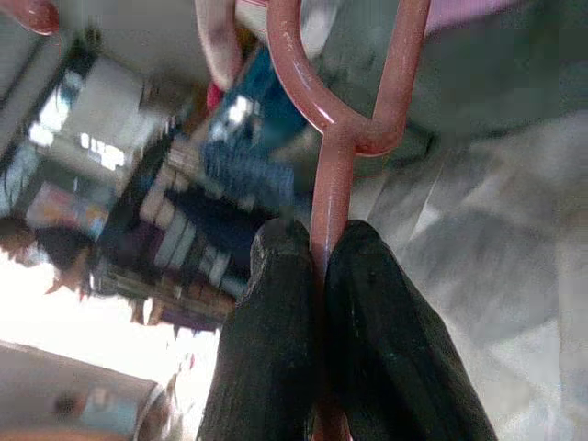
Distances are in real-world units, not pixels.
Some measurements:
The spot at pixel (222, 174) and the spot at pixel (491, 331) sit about 74 cm from each other.
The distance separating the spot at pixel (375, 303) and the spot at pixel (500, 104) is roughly 101 cm.
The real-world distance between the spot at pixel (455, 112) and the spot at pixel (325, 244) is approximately 106 cm.
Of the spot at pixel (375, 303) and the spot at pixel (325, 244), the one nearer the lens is the spot at pixel (375, 303).
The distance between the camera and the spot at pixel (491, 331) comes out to 85 cm.
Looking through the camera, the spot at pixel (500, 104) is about 91 cm away.
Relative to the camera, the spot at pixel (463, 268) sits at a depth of 99 cm.
